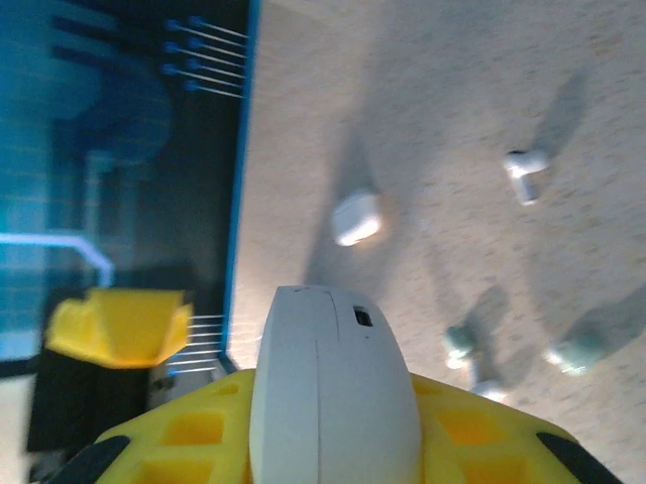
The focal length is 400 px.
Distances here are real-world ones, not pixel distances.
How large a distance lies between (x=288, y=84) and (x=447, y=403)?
54.7 centimetres

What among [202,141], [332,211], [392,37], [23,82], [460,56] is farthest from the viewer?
[202,141]

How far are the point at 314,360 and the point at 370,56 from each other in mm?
379

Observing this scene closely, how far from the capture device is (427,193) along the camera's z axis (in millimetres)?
306

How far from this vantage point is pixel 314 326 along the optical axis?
0.229 feet

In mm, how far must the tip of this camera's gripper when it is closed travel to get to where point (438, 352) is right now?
216

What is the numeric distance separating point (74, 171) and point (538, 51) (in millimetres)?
669

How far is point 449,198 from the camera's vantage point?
28.6 cm

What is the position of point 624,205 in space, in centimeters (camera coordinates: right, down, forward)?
(14.5, -2.0, 18.9)

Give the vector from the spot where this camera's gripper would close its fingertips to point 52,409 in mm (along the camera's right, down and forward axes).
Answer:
(-126, 41, 87)

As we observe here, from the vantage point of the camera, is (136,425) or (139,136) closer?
(136,425)

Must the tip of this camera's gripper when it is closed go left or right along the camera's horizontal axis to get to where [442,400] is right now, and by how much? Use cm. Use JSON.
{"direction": "right", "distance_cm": 2.1}

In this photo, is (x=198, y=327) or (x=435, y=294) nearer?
(x=435, y=294)

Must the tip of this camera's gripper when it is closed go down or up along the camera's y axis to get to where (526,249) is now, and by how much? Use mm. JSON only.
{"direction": "up", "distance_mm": 33}

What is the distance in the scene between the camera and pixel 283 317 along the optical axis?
0.241 feet

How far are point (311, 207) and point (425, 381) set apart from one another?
1.308 feet

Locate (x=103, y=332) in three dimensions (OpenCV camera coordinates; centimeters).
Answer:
(-7.9, 3.1, 13.9)

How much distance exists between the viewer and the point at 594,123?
0.667 ft

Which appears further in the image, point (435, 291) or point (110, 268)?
point (110, 268)

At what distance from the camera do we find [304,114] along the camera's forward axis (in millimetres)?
501

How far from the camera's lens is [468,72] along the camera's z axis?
0.904ft

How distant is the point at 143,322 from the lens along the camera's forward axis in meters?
0.14

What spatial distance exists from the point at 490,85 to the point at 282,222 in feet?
1.11

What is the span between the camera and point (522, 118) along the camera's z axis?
0.24m

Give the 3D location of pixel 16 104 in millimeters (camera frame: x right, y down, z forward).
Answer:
(-463, -214, 589)

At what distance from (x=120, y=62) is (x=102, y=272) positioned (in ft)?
1.16

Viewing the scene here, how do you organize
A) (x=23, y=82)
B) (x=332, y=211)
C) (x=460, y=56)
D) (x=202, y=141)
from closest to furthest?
(x=460, y=56)
(x=332, y=211)
(x=23, y=82)
(x=202, y=141)
